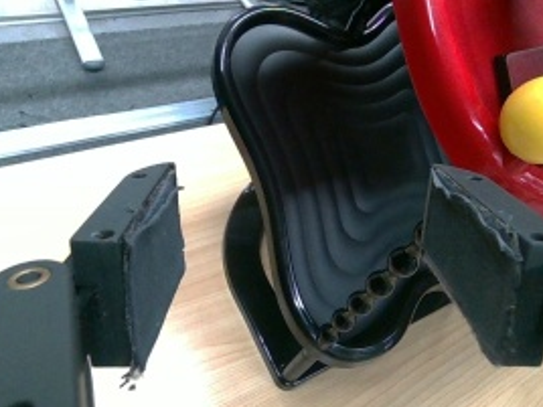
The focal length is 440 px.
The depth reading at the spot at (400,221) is 40.9 centimeters.
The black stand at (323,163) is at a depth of 37.3 centimeters.
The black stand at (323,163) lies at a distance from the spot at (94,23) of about 158.5 centimeters.
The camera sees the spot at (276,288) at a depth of 34.0 centimeters.
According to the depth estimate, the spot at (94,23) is 164.0 centimeters from the camera.
